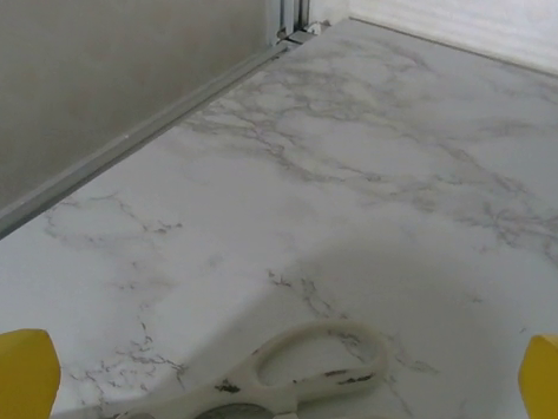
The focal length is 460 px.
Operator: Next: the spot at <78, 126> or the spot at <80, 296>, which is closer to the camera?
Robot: the spot at <80, 296>
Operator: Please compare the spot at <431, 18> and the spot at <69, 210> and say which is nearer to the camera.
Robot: the spot at <69, 210>
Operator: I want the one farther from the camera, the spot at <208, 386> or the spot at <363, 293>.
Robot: the spot at <363, 293>
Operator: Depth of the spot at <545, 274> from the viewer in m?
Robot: 0.252 m
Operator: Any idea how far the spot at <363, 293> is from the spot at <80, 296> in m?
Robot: 0.148 m
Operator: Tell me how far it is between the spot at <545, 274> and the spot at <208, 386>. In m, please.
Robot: 0.190 m
